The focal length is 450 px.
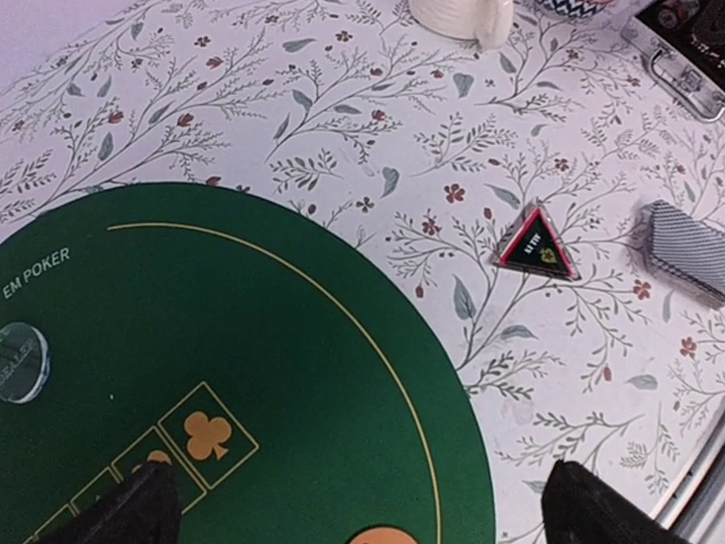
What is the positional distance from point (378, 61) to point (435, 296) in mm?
228

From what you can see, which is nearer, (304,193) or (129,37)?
(304,193)

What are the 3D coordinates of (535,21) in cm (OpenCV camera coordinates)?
(19.3, -27.8, 42.0)

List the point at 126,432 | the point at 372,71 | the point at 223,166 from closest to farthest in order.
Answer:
the point at 126,432, the point at 223,166, the point at 372,71

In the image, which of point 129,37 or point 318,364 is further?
point 129,37

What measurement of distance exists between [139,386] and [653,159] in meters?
0.47

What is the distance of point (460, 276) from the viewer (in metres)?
0.30

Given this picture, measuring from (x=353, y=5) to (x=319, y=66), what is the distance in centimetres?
10.4

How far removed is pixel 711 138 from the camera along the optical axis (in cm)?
37.4

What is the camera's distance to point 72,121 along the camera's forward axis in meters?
0.35

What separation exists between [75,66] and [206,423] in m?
0.40

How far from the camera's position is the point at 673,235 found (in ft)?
0.97

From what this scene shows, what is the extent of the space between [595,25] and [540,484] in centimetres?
49.3

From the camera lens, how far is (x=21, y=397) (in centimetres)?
24.9

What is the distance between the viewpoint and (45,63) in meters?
0.38

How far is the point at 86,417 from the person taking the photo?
0.829 feet

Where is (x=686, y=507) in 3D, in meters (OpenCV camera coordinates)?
(0.244, 0.179, 0.244)

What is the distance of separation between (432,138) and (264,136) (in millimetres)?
135

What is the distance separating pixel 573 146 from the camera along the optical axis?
13.88 inches

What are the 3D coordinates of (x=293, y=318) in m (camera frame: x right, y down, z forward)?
(-0.045, 0.030, 0.286)

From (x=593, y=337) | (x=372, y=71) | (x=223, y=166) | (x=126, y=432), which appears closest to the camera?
(x=126, y=432)

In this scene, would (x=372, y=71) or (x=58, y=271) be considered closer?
(x=58, y=271)

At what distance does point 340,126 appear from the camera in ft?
1.14
